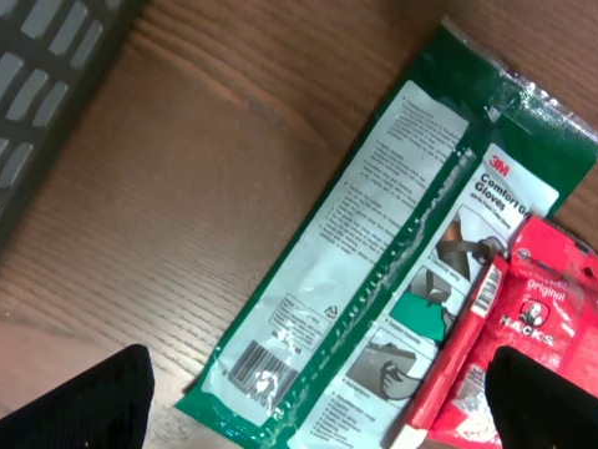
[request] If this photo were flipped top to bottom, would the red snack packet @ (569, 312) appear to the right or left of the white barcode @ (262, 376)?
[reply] right
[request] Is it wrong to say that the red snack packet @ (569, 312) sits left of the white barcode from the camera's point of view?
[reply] yes
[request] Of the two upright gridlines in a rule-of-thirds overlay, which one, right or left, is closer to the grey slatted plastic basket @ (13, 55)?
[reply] left
